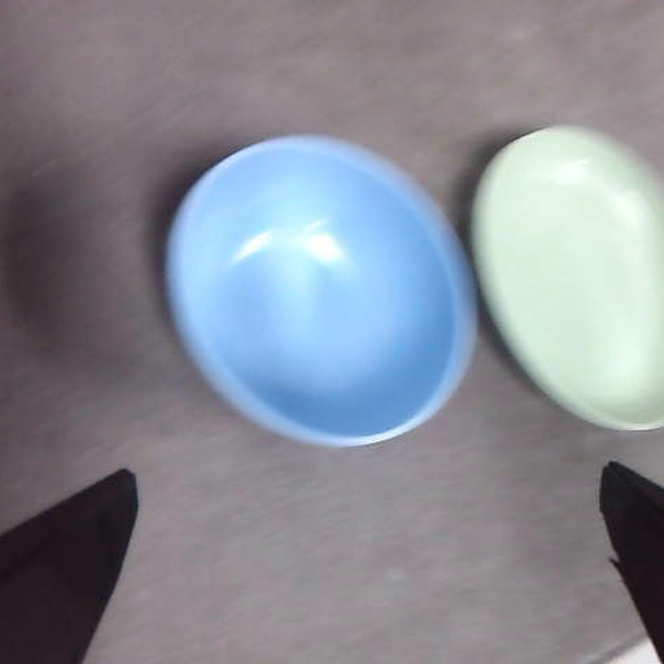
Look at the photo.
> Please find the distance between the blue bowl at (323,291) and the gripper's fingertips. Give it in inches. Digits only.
8.0
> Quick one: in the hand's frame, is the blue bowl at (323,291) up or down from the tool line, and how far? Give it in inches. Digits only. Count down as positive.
0.8
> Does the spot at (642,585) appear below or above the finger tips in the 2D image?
below
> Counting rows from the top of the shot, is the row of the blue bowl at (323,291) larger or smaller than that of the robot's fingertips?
smaller
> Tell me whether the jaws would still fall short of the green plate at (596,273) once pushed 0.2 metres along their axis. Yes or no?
yes
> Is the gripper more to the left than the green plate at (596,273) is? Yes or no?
yes
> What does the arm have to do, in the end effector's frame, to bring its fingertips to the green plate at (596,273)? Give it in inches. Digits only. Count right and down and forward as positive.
[5.9, 1.6, 12.1]
